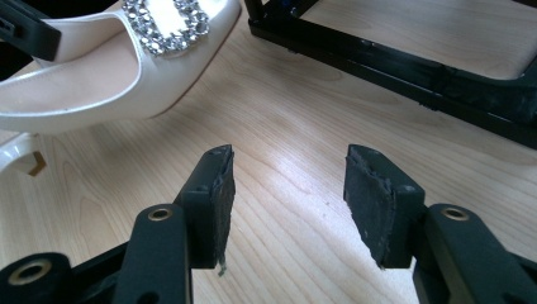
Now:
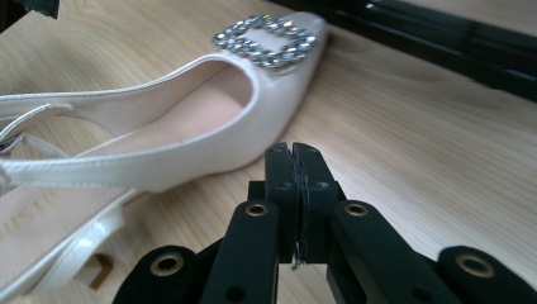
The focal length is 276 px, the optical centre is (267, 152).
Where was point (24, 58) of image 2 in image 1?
hidden
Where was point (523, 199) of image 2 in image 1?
[453, 196]
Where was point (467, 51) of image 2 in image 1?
[414, 81]
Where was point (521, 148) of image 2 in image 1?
[453, 157]
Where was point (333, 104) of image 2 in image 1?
[310, 123]
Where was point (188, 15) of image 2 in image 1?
hidden
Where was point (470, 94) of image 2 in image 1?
[418, 115]
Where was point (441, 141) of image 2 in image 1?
[393, 152]
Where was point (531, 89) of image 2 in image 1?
[461, 111]
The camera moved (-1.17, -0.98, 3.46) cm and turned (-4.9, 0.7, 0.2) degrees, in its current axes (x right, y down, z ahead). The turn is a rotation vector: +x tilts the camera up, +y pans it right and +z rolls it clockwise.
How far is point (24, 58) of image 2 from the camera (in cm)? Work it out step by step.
In image 1: hidden, so can't triangulate
Depth by eye ~ 31.2 cm
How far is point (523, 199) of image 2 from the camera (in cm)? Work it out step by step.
In image 1: (453, 196)
Lens distortion: small
With the camera's turn undone = (453, 196) rotated by (4.9, -0.7, -0.2) degrees = (446, 171)
Disparity in x = 446 - 523 = -77 px
Pixels from centre = 446 - 267 = 179 px
Depth = (focal length * move right - pixels from centre * move ahead) / disparity = (276 * (-1.17) - 179 * 3.46) / (-77) = (-322.92 - 619.34) / (-77) = -942.26 / (-77) = 12.2 cm
